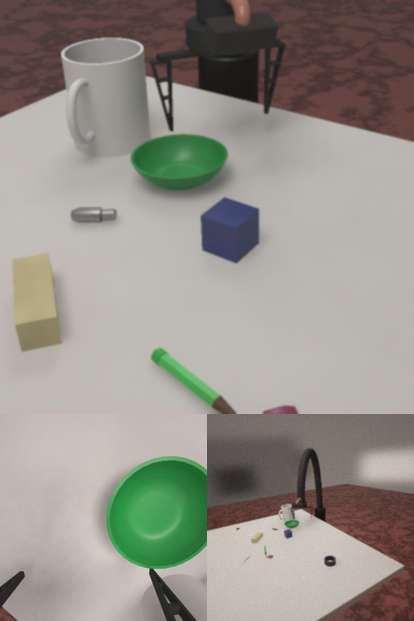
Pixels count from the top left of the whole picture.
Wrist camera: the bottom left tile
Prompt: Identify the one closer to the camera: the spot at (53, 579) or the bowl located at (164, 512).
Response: bowl located at (164, 512)

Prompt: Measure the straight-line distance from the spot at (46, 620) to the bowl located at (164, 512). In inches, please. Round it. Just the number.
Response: 8

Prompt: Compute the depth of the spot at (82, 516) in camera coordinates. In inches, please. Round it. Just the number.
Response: 6

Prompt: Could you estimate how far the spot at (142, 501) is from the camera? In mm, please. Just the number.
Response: 137

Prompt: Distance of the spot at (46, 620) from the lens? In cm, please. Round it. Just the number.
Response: 19

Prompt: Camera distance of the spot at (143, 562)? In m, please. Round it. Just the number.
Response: 0.13

